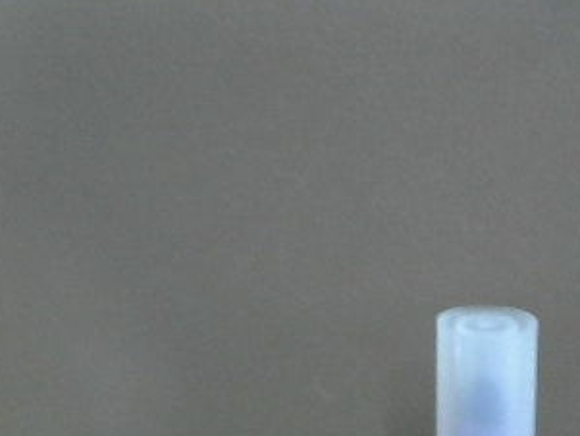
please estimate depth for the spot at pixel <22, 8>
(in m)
The depth is 0.211 m.
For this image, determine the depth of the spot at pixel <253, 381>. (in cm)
Looks like 21.3 cm.
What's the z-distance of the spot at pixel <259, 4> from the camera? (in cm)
It's 20.0 cm away.
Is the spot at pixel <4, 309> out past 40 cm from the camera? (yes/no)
no
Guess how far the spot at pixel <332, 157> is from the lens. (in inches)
7.9 in from the camera.
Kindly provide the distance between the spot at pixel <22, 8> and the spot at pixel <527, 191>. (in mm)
About 122 mm.
